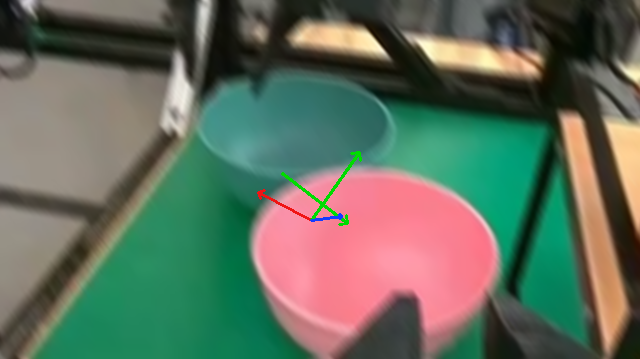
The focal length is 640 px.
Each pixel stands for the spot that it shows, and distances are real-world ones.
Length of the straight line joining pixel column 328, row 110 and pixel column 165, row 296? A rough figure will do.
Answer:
0.21 m or so.
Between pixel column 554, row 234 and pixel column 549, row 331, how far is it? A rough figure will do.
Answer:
Estimated: 0.46 m.
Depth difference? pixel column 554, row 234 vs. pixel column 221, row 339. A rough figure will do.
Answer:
Pixel column 554, row 234 is 0.09 m farther back.
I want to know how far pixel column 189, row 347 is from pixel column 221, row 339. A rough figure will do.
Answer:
~0.02 m
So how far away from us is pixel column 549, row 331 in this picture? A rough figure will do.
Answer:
The depth is 0.09 m.
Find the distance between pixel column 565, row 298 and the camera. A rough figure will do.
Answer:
I'd estimate 0.45 m.
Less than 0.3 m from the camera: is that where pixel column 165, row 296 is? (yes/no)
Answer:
No.
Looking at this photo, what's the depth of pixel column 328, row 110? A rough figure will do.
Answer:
Around 0.57 m.
